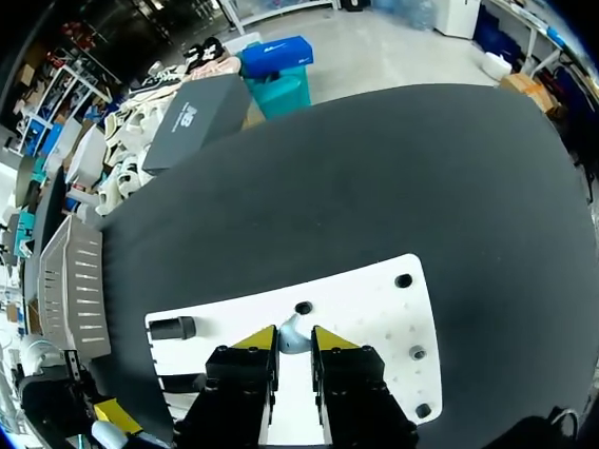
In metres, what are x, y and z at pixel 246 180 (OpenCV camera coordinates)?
(-0.056, -0.047, 0.227)

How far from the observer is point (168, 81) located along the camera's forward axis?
674 mm

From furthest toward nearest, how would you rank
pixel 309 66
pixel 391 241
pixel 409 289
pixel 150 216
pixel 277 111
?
1. pixel 309 66
2. pixel 277 111
3. pixel 150 216
4. pixel 391 241
5. pixel 409 289

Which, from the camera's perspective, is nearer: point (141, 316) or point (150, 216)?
point (141, 316)

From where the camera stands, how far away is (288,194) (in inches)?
8.26

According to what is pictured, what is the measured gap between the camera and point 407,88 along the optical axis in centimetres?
21.7

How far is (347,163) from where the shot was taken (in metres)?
0.205

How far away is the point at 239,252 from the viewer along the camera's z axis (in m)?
0.205

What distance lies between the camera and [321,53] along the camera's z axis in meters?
1.393

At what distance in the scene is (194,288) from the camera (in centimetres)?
20.7

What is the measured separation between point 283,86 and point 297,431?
1.117 metres

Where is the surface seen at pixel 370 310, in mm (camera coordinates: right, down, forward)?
(56, 66, 157)

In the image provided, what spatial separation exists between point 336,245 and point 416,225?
7.2cm

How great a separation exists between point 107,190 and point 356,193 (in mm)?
864

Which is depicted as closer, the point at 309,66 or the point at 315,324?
the point at 315,324

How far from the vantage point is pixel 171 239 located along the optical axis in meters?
0.232

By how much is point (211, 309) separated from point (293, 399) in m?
0.114

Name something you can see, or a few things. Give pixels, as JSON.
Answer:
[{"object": "earbud", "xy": [293, 330]}]
